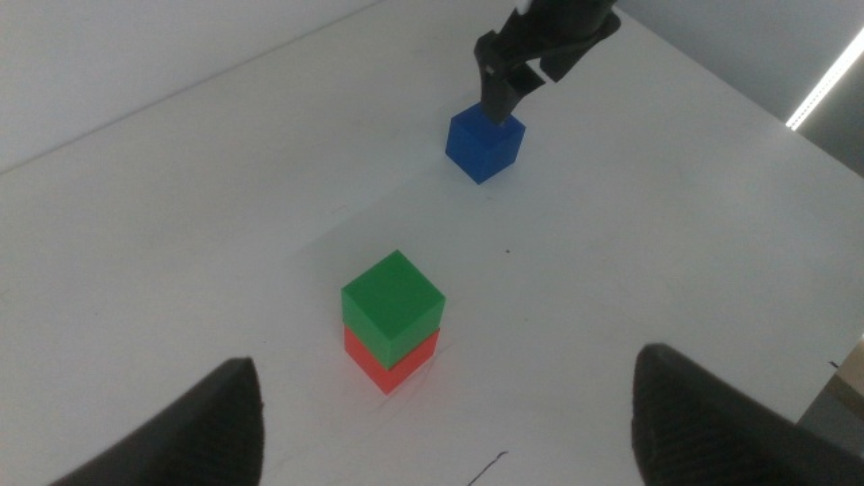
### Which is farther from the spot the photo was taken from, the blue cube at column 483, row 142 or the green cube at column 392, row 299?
The blue cube lies farther out.

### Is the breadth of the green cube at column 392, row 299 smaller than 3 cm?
No

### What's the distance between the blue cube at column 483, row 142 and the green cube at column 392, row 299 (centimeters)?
approx 22.4 cm

